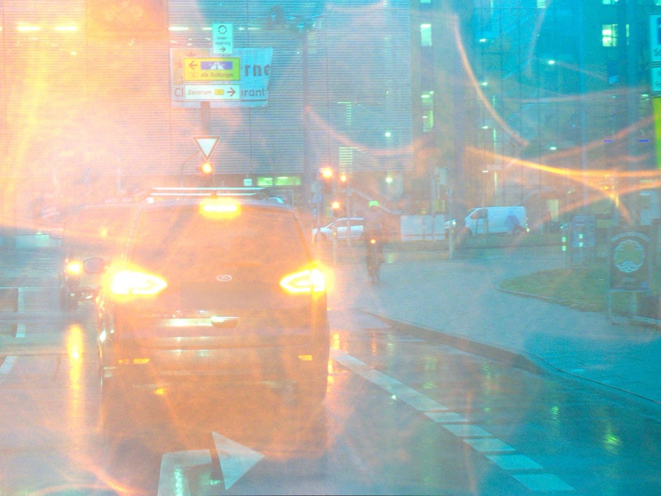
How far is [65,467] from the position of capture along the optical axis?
10.4 meters

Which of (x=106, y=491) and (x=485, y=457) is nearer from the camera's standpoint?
(x=485, y=457)

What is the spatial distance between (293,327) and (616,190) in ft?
24.9

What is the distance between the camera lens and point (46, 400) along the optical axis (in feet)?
34.2

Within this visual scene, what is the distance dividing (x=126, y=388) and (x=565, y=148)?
835 centimetres

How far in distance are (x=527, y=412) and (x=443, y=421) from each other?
630 cm

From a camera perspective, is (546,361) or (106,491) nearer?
(106,491)

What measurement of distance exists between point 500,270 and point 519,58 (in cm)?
256

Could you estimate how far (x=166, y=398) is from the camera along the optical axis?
35.9 ft

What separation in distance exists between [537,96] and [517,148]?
668 mm

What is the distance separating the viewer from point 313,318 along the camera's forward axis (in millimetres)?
10742

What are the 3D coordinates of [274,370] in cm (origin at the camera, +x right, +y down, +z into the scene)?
(-42, 91, 1066)

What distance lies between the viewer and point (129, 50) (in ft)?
131

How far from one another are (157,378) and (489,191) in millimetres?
7744

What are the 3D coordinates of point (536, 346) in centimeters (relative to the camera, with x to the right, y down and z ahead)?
(243, 116, 1672)

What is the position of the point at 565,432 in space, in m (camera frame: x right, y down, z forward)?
(2.83, 2.20, 17.09)

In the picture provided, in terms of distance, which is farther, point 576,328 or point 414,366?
point 576,328

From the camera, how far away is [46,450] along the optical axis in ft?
33.4

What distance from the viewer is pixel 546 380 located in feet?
56.4

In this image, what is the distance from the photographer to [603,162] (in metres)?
17.2

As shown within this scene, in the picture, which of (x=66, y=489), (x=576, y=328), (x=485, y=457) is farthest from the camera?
(x=576, y=328)

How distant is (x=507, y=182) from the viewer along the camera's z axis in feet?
56.7

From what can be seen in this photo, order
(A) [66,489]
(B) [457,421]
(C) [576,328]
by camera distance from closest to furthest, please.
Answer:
1. (A) [66,489]
2. (B) [457,421]
3. (C) [576,328]
